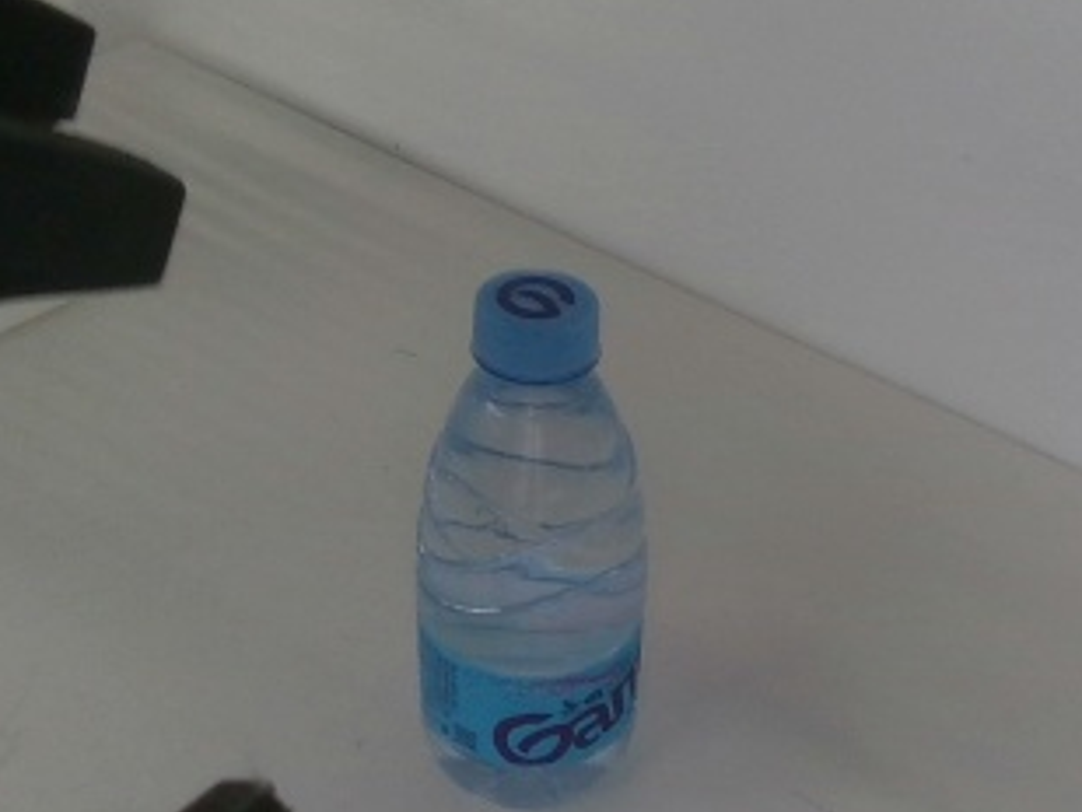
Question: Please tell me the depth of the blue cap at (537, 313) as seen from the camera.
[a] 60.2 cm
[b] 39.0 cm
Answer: [b] 39.0 cm

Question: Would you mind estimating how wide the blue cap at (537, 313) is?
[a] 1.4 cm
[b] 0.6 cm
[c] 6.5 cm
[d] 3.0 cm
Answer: [d] 3.0 cm

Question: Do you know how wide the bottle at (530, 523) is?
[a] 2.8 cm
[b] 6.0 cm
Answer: [b] 6.0 cm

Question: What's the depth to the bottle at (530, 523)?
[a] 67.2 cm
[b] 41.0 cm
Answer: [b] 41.0 cm

